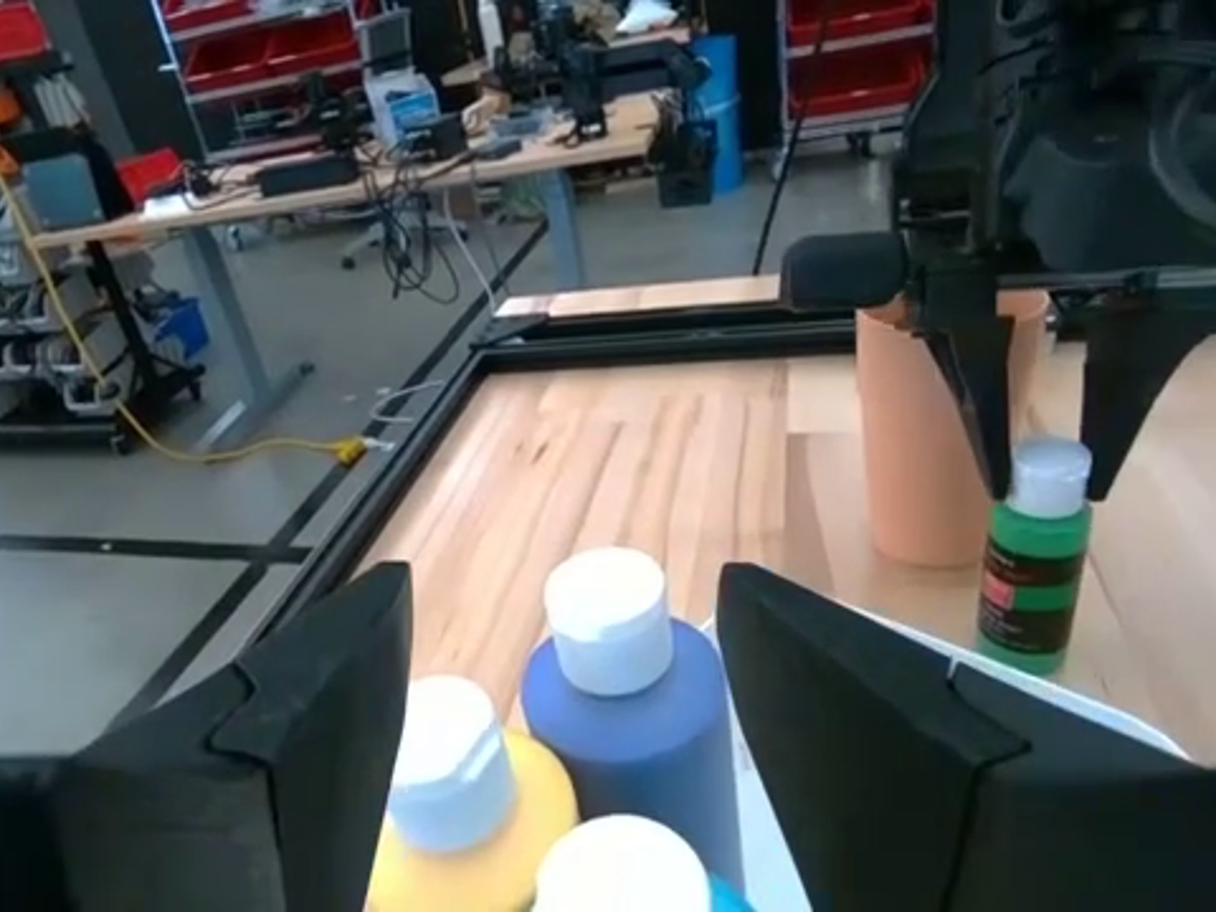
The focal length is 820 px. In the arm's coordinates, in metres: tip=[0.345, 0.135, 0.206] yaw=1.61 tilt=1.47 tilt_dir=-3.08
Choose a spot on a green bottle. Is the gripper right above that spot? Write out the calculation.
Green bottle: pixel (1032, 553)
Spot straight below the gripper: (629, 890)
Offset right in the image ≈ 0.168 m
Offset up in the image ≈ 0.174 m
Image right, in the arm's axes = (cos(yaw), sin(yaw)) = (cos(1.61), sin(1.61)) = (-0.039, 0.999)
Image up, in the arm's axes = (-sin(yaw), cos(yaw)) = (-0.999, -0.039)
Move = offset right * image right + offset up * image up = 0.168 * (-0.039, 0.999) + 0.174 * (-0.999, -0.039) = (-0.180, 0.161) m
New position = tip + move = (0.345, 0.135) + (-0.180, 0.161) = (0.165, 0.296) m
Distance to move = sqrt((-0.180)^2 + 0.161^2) = 0.241 m
Lined up (within 0.02 m)? 0.241 >= 0.02, so no
